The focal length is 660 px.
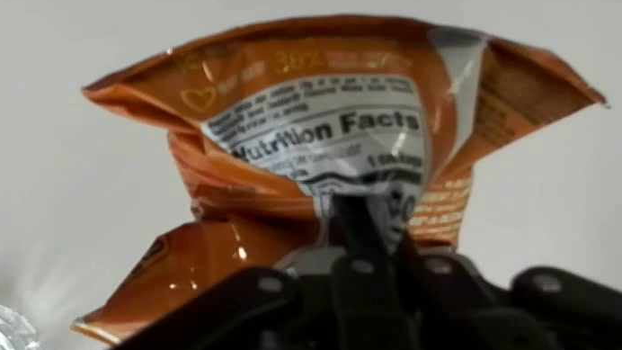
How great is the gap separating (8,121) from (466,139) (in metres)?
0.290

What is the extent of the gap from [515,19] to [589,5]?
3.3 cm

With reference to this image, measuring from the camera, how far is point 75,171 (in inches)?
14.14

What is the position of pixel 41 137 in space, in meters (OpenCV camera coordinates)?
(-0.152, -0.021, 0.358)

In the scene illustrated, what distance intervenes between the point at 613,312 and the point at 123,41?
29.0cm

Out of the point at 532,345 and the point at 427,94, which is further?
the point at 427,94

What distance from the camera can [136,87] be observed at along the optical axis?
5.83 inches

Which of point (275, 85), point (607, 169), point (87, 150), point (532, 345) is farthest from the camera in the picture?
point (87, 150)

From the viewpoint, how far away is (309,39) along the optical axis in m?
0.152

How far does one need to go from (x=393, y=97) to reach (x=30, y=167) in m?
0.279

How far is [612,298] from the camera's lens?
0.399 feet

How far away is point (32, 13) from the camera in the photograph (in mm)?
348

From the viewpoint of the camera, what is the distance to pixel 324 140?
145 mm

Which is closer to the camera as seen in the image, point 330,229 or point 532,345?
point 532,345

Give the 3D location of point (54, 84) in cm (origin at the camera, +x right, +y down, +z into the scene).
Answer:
(-14.2, -5.0, 35.3)

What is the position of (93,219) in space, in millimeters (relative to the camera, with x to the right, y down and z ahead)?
(-123, 25, 362)

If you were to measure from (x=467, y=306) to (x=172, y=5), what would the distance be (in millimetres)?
272

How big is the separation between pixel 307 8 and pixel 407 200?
209mm

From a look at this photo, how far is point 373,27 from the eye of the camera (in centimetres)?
15.4

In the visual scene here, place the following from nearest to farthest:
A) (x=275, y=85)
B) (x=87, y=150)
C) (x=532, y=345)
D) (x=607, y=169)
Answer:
(x=532, y=345) < (x=275, y=85) < (x=607, y=169) < (x=87, y=150)

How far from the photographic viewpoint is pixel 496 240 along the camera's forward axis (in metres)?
0.342

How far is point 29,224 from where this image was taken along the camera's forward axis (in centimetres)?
36.7

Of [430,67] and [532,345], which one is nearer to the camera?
[532,345]
